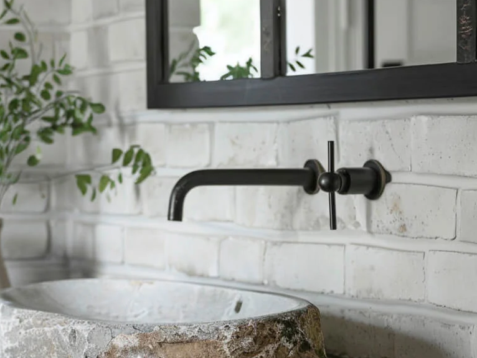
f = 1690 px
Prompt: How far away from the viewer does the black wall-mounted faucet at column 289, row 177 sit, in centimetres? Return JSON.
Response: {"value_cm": 236.5}

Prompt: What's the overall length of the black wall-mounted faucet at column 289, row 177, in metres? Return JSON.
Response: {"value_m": 0.299}

